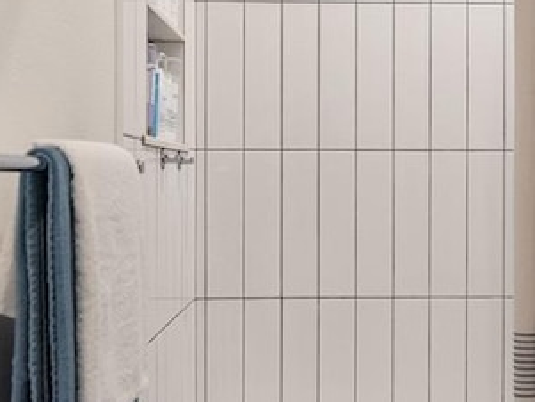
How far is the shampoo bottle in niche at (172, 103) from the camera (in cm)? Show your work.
Edges: (170, 63), (170, 141)
Actual span ≈ 17.8 cm
Span in pixels = 141 - 63 = 78 px
Focal length ≈ 870 px
Distance from the camera = focal length × actual span / span in pixels = 870 × 17.8 / 78 = 198.5 cm
